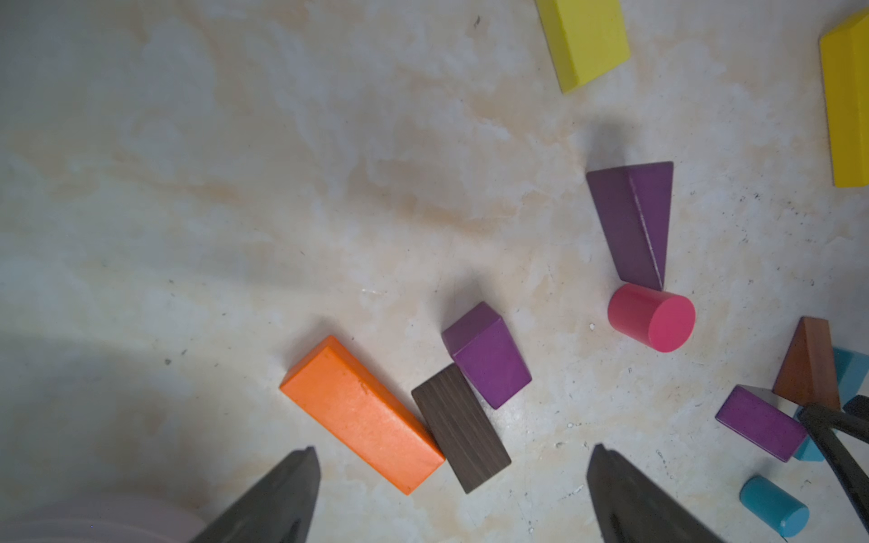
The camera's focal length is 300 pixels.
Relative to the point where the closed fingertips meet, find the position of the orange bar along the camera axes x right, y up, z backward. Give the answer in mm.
(-55, 8, -47)
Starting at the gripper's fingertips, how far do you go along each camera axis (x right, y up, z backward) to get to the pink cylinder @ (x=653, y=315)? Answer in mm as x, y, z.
(107, 37, -61)
